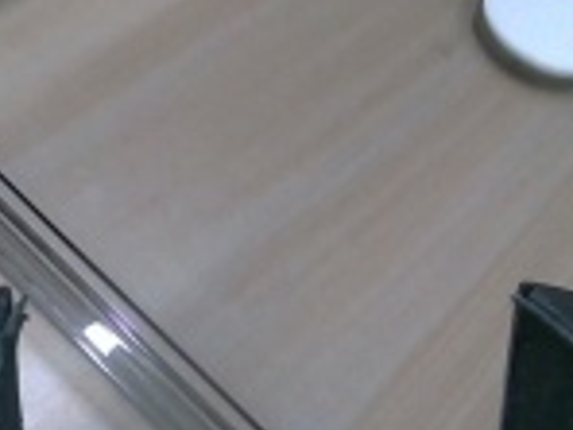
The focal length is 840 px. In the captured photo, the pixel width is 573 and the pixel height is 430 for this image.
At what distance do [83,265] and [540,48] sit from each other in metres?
0.136

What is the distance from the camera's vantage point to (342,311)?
169 millimetres

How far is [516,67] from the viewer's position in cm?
22.7

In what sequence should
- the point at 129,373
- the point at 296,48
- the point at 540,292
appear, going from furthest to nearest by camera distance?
the point at 296,48
the point at 129,373
the point at 540,292

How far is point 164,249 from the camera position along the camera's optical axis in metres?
0.164

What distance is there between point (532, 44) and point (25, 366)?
0.156m

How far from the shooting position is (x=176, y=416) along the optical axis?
0.146 meters

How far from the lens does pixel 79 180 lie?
0.546 ft

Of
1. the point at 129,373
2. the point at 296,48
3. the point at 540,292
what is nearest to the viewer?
the point at 540,292

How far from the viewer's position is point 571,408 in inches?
3.49

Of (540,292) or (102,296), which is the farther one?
(102,296)

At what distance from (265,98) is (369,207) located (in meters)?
0.034

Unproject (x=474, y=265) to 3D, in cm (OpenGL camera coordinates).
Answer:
(3.9, -1.1, -18.6)

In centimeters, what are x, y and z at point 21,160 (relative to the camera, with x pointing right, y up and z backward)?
(-5.3, 1.1, -16.5)

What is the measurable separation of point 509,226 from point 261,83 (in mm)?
64

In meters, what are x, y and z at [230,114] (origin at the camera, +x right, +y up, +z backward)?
(-0.013, 0.022, -0.189)

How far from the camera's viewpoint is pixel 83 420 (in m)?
0.140

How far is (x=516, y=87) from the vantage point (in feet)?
0.730

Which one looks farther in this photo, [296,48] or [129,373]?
[296,48]

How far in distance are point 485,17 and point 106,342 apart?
0.138 meters

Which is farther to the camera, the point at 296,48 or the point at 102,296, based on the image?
the point at 296,48

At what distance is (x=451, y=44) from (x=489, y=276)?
68 millimetres

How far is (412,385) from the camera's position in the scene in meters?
0.165
